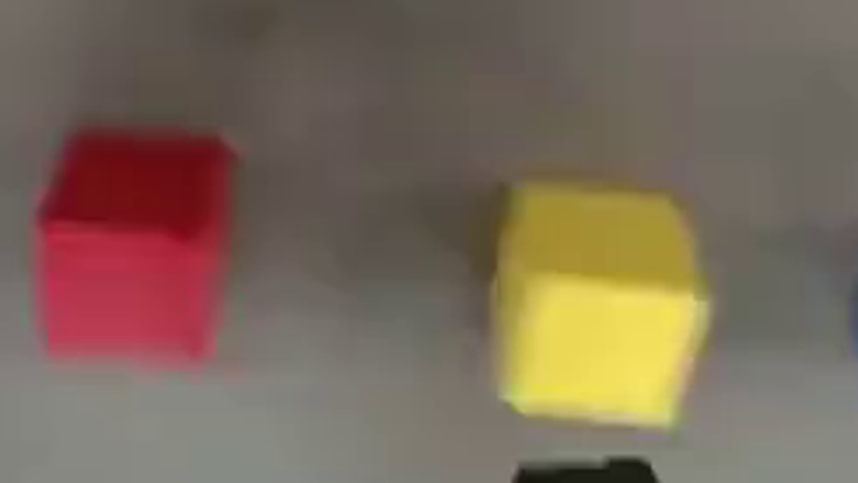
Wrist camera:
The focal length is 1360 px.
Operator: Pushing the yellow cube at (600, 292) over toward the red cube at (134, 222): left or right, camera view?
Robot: left
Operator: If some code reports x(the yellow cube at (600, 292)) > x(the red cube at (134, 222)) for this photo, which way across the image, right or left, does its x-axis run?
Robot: right
